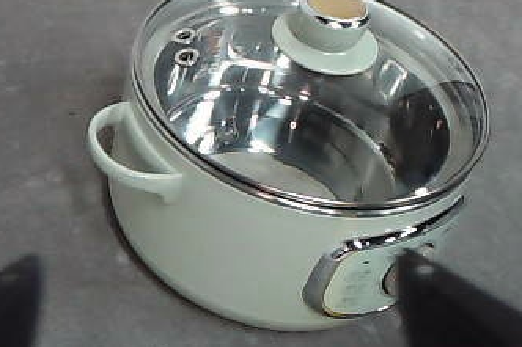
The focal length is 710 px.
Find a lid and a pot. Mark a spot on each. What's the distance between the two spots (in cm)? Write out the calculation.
Lid: at (390, 123), depth ≈ 55.8 cm
Pot: at (299, 129), depth ≈ 59.3 cm
Offset across the image ≈ 6.7 cm
Depth offset = 59.3 − 55.8 = 3.5 cm
Total distance = √(offset across the image² + depth offset²) = √(6.7² + 3.5²) = 7.6 cm
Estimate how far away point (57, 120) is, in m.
0.608
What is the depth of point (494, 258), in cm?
58.0
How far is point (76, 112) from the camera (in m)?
0.620
